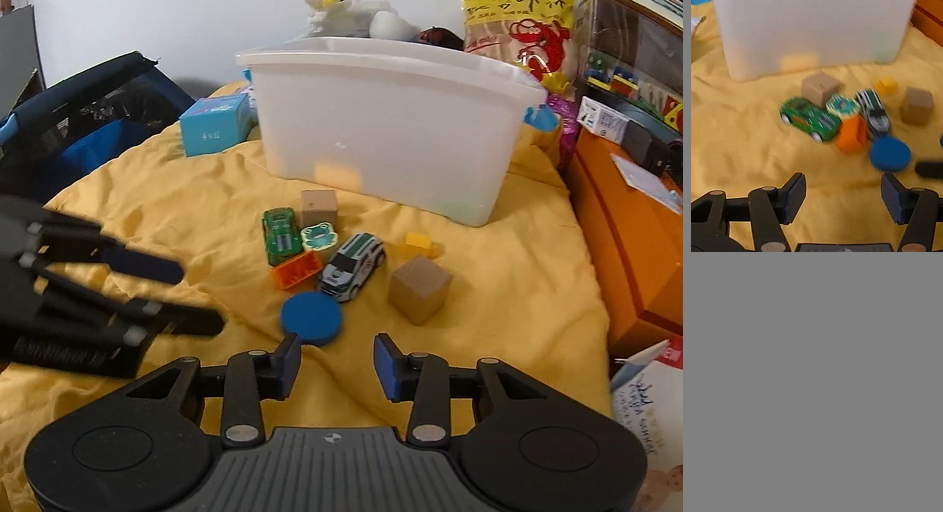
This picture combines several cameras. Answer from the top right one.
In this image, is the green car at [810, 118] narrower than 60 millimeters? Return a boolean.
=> true
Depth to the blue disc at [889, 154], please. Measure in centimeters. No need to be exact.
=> 22 centimeters
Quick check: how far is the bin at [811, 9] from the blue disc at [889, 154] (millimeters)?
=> 172 millimeters
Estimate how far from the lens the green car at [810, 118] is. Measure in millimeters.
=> 226 millimeters
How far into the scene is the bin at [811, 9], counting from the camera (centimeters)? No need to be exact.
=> 24 centimeters
